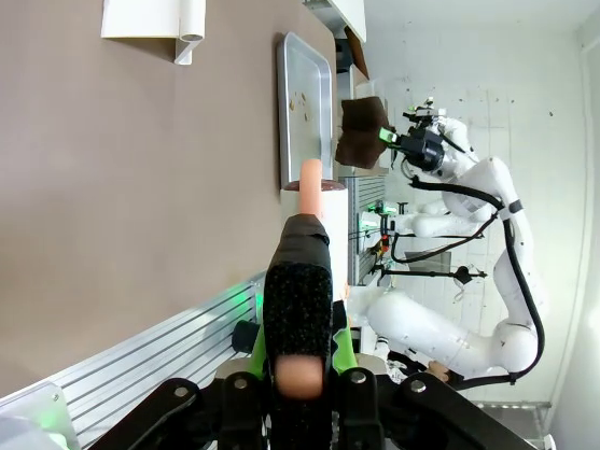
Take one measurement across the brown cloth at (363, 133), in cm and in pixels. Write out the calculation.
Physical size ≈ 15.4 cm
Endpoints: (360, 167), (368, 97)
Apparent size = √((368 − 360)² + (167 − 97)²) = 70 px
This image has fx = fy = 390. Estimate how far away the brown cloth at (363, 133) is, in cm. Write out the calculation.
Depth = focal length × physical size ÷ apparent size = 390 × 15.4 ÷ 70 = 85.8 cm
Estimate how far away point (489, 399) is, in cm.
344.2
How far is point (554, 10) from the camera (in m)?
2.452
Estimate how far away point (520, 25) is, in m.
2.907
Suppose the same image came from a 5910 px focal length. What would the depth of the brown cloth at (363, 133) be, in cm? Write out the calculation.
Depth = focal length × physical size ÷ apparent size = 5910 × 15.4 ÷ 70 = 1300.2 cm
